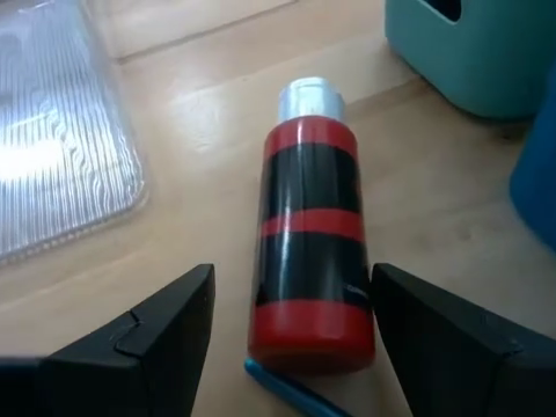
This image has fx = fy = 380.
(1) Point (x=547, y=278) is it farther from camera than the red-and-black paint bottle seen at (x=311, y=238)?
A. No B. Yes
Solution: B
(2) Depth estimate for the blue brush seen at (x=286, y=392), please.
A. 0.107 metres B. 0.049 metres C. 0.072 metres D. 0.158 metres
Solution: A
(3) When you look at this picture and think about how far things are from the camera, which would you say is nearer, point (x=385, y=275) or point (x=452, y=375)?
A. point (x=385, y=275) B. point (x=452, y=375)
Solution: B
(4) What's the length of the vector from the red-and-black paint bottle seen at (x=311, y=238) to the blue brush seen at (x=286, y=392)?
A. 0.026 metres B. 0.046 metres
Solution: B
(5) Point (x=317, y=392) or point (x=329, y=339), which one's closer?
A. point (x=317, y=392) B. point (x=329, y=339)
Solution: B
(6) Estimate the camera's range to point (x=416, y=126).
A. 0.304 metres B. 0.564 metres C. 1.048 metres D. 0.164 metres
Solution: D
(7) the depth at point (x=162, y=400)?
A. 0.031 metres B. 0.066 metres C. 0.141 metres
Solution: B
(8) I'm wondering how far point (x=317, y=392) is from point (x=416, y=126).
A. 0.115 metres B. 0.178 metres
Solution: A
